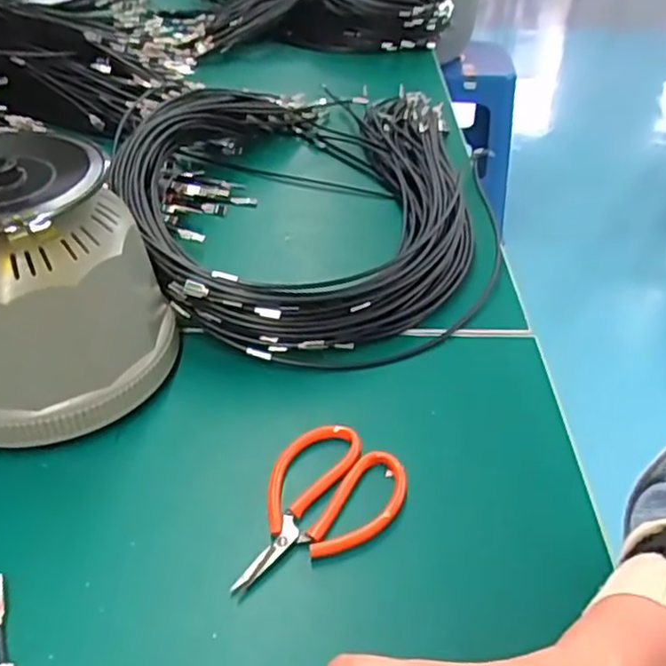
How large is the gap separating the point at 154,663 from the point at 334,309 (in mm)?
235

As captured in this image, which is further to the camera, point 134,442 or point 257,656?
point 134,442

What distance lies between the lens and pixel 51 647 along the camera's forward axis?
32.8cm

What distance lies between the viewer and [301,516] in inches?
14.96

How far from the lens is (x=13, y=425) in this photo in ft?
1.30

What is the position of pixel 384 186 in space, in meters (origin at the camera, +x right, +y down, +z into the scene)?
(0.050, -0.143, 0.658)

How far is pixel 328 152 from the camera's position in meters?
0.72

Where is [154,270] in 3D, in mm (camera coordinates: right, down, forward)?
(-118, -41, 449)

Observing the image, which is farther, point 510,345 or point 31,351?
point 510,345

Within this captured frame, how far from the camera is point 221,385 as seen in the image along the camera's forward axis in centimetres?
46.1

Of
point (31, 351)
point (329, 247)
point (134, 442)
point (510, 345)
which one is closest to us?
point (31, 351)

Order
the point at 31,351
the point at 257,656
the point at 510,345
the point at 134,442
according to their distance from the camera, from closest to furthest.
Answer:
the point at 257,656 → the point at 31,351 → the point at 134,442 → the point at 510,345

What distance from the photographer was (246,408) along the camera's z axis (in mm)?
449

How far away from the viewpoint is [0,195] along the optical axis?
38.0cm

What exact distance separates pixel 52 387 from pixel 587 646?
1.000 feet

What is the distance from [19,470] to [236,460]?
0.12 m

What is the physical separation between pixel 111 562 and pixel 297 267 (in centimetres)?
30.0

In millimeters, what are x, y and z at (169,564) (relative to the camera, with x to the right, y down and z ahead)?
(-87, 122, 366)

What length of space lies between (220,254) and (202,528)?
0.859 ft

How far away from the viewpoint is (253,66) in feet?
3.18

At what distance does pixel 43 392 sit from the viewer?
1.299ft

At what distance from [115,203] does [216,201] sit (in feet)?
0.76
